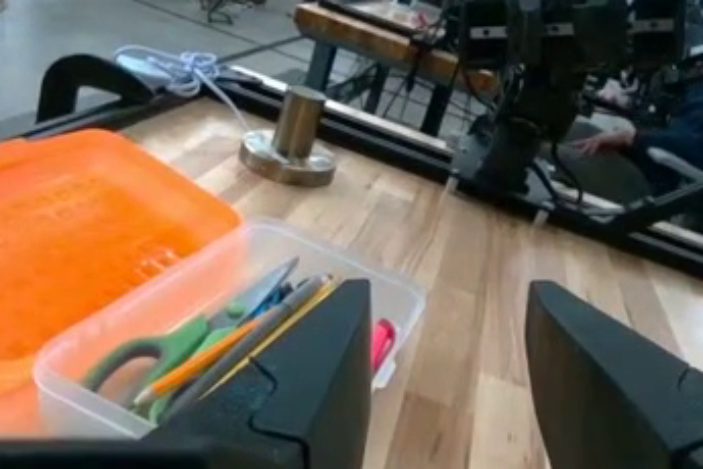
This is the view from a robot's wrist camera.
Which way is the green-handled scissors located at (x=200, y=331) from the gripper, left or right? left
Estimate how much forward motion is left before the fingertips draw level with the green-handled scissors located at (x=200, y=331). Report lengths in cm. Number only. 21.2
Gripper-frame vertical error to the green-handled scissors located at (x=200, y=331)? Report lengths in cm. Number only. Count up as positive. -13.1
